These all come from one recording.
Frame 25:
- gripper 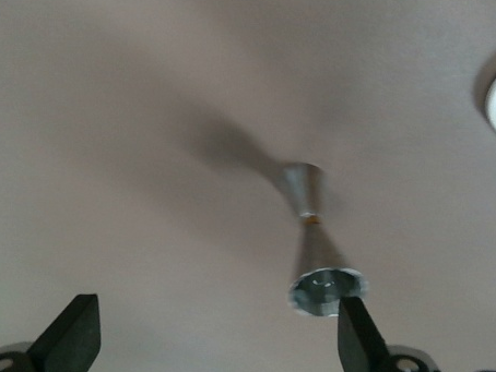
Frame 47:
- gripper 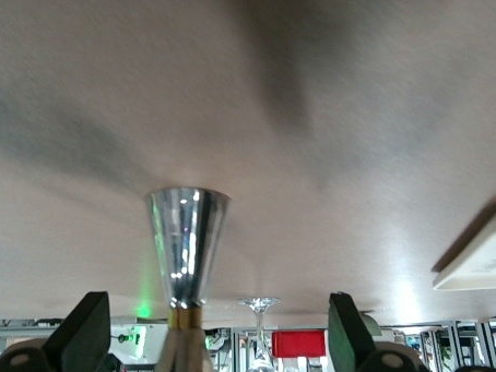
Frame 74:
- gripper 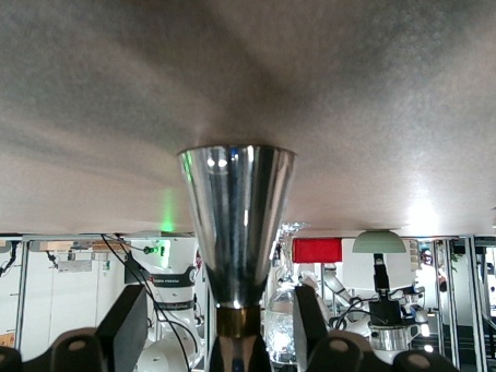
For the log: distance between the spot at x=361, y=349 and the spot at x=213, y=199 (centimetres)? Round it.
approximately 6 centimetres
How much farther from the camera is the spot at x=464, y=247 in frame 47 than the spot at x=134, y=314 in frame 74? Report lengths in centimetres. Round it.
17 centimetres
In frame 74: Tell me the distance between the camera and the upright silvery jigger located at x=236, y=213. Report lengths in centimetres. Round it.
approximately 12 centimetres
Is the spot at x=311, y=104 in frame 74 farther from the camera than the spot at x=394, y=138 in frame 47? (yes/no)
no
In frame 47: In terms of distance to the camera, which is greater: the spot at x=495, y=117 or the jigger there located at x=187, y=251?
the jigger there located at x=187, y=251
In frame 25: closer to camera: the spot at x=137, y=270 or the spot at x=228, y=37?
the spot at x=228, y=37
